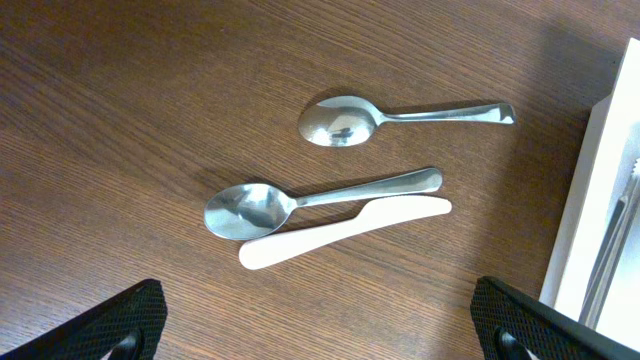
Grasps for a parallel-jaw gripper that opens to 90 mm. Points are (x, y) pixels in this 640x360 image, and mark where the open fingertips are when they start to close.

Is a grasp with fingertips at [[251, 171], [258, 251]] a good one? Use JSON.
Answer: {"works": true}

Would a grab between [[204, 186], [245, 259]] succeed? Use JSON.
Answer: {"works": true}

